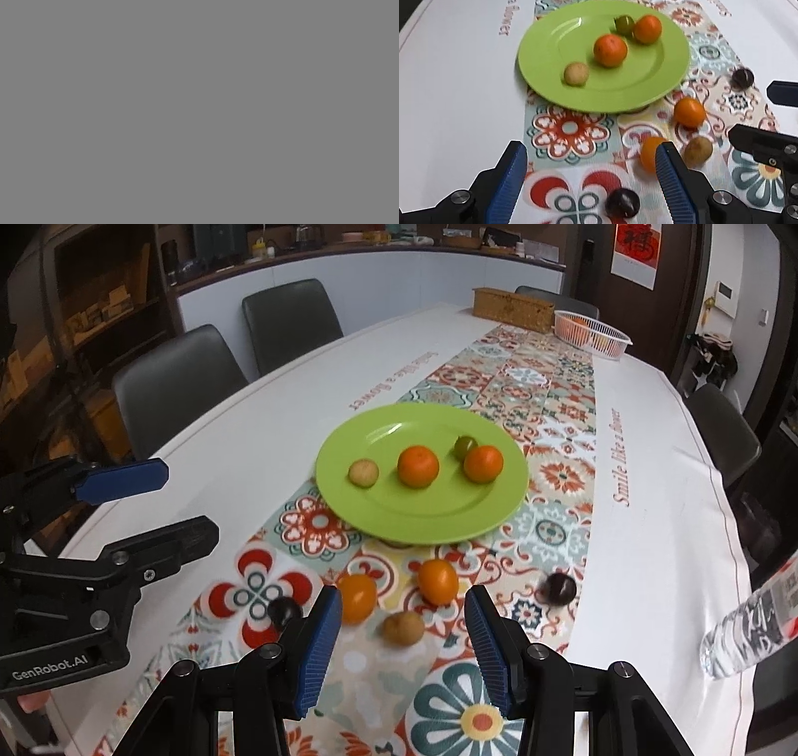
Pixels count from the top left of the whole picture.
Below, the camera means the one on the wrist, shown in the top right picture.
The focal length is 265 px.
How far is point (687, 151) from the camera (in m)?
0.23
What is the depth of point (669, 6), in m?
0.43
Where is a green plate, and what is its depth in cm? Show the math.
Location: (551, 41)
Endpoints: (517, 56), (690, 56)
Size in pixels = 690 - 517 = 173 px
Actual size ≈ 21.7 cm
Distance from the camera = focal length * actual size / size in pixels = 265 * 21.7 / 173 = 33.2 cm
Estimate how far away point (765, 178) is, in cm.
21.2
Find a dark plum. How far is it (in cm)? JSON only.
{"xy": [622, 203], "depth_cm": 19.6}
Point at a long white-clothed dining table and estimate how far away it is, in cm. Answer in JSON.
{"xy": [431, 96], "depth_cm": 31.4}
